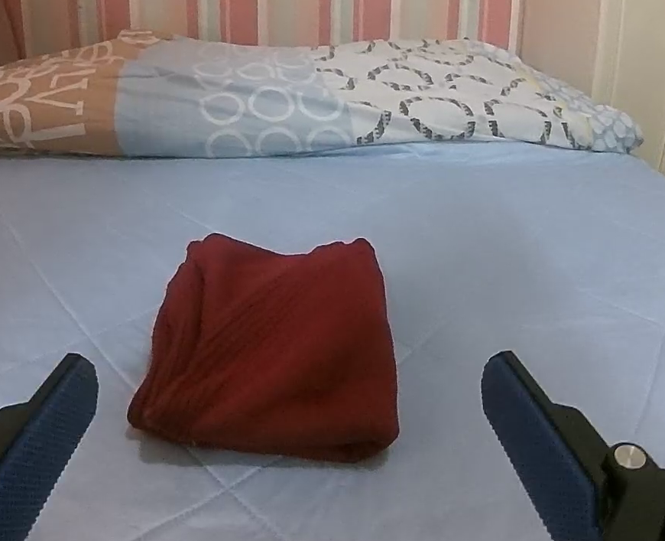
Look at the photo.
### From the camera, how far is the point at <366, 119> (cm)?
About 92.5 centimeters.

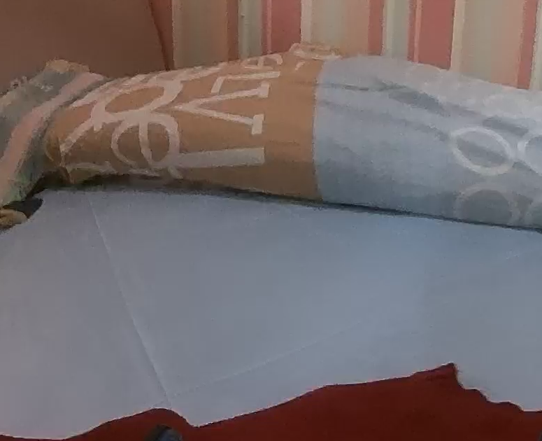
### From the camera, how far is the point at <330, 49> (cm)?
About 138.4 centimeters.

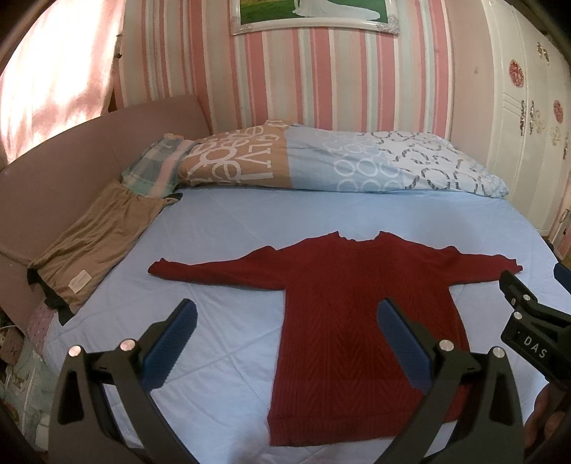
### From the camera, how far is the point at <238, 127> (cm)?
About 173.7 centimeters.

